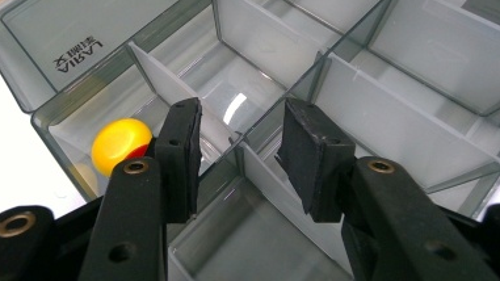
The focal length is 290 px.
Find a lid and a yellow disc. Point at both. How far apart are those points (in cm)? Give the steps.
Lid: at (58, 16), depth ≈ 18.8 cm
Yellow disc: at (124, 138), depth ≈ 12.7 cm
Difference across the image ≈ 10.1 cm
Depth difference = 18.8 - 12.7 = 6.1 cm
Distance = √(difference across the image² + depth difference²) = √(10.1² + 6.1²) = 11.8 cm
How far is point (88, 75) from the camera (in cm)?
11.4
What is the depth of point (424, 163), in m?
0.110
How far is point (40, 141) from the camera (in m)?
0.153
